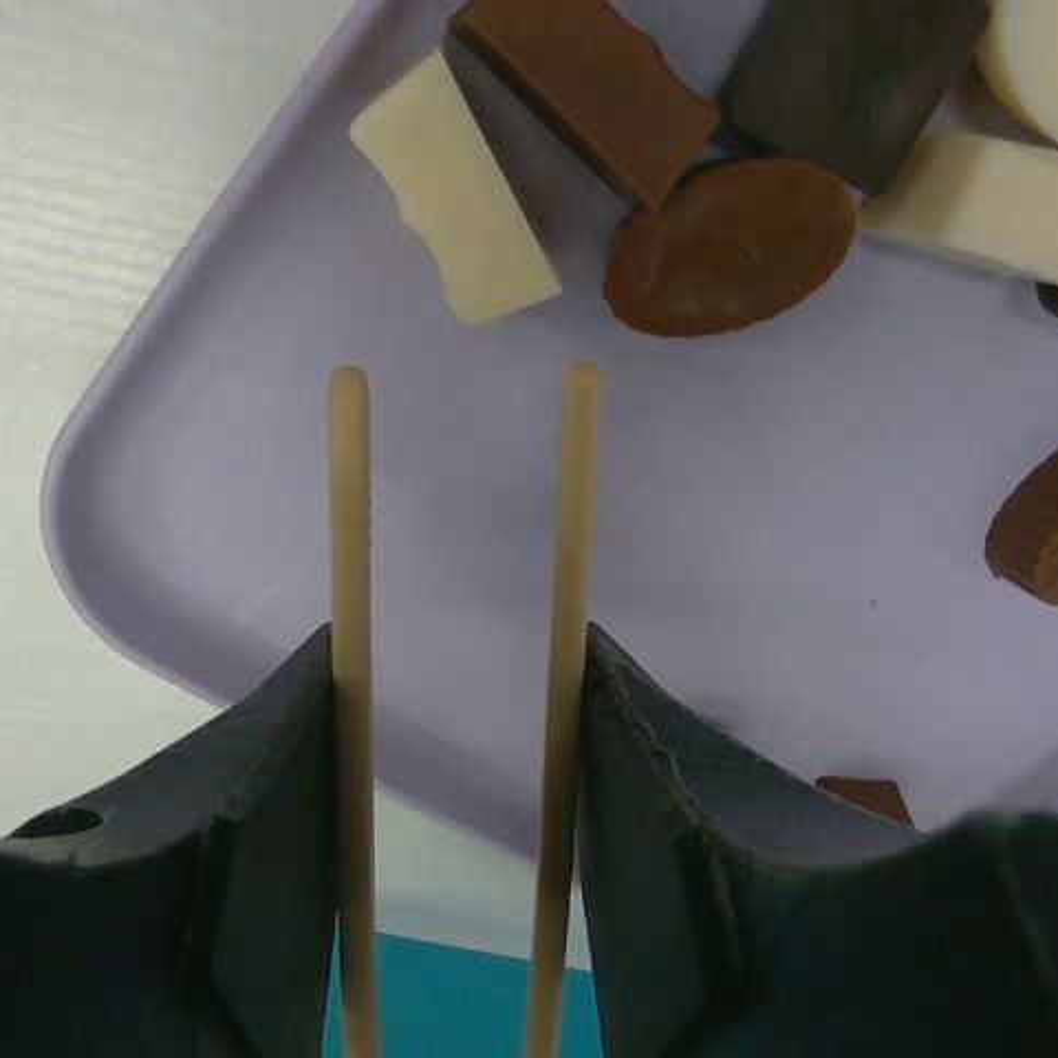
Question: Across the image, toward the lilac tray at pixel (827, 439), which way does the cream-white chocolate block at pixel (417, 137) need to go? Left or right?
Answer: Right

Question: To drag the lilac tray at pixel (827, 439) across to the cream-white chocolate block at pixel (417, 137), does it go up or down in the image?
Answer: Up

